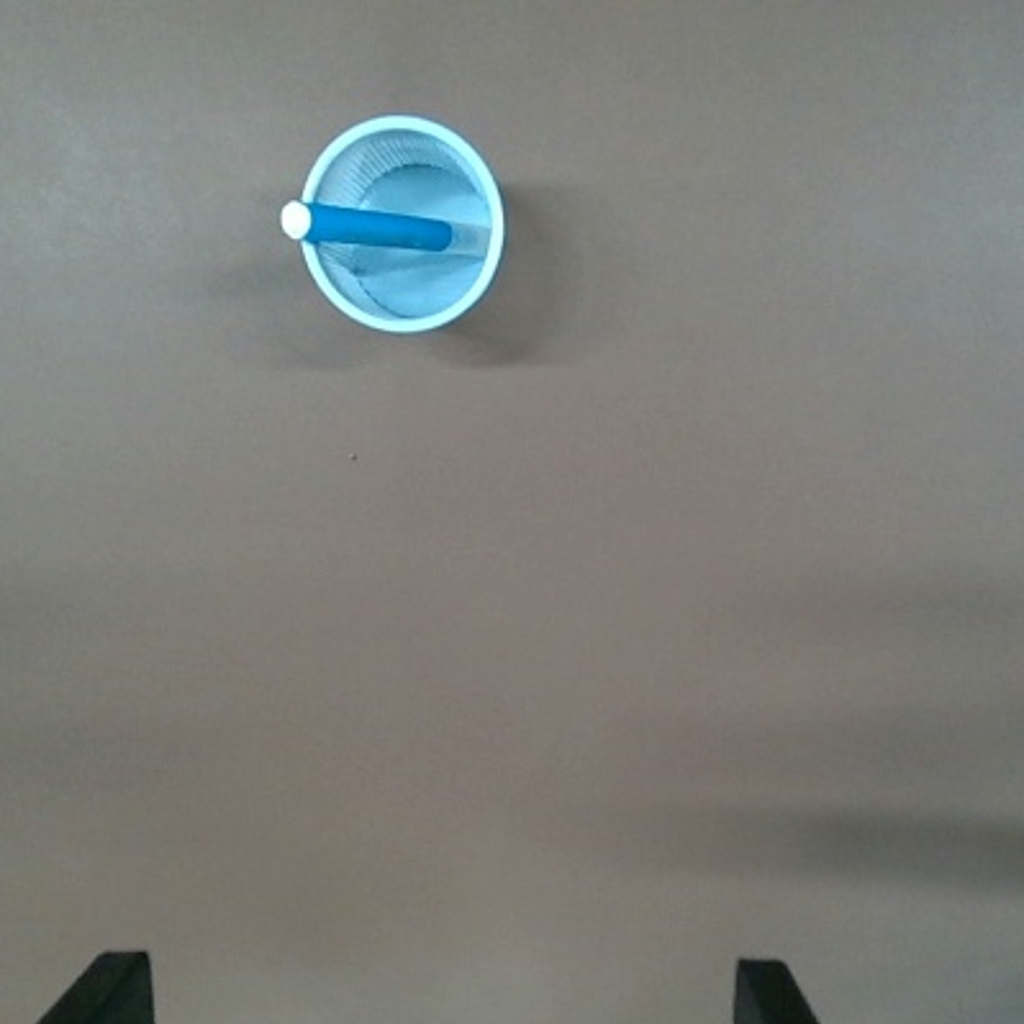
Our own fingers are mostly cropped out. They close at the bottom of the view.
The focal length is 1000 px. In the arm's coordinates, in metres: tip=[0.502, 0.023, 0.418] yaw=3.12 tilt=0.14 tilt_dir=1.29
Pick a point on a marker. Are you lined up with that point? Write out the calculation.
Marker: at (381, 232)
Where the gripper would land: (519, 542)
Gap right in the image ~ -0.059 m
Gap up in the image ~ 0.159 m
Image right, in the arm's axes = (cos(yaw), sin(yaw)) = (cos(3.12), sin(3.12)) = (-1.000, 0.022)
Image up, in the arm's axes = (-sin(yaw), cos(yaw)) = (-0.022, -1.000)
Move = gap right * image right + gap up * image up = -0.059 * (-1.000, 0.022) + 0.159 * (-0.022, -1.000) = (0.056, -0.160) m
New position = tip + move = (0.502, 0.023) + (0.056, -0.160) = (0.558, -0.137) m
Length of the move = sqrt(0.056**2 + (-0.160)**2) = 0.170 m
Lined up (within 0.02 m)? 0.170 >= 0.02, so no
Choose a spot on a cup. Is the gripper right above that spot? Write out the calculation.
Cup: at (404, 291)
Where the gripper would land: (519, 542)
Gap right in the image ~ -0.060 m
Gap up in the image ~ 0.139 m
Image right, in the arm's axes = (cos(yaw), sin(yaw)) = (cos(3.12), sin(3.12)) = (-1.000, 0.022)
Image up, in the arm's axes = (-sin(yaw), cos(yaw)) = (-0.022, -1.000)
Move = gap right * image right + gap up * image up = -0.060 * (-1.000, 0.022) + 0.139 * (-0.022, -1.000) = (0.057, -0.140) m
New position = tip + move = (0.502, 0.023) + (0.057, -0.140) = (0.559, -0.117) m
Length of the move = sqrt(0.057**2 + (-0.140)**2) = 0.151 m
Lined up (within 0.02 m)? 0.151 >= 0.02, so no
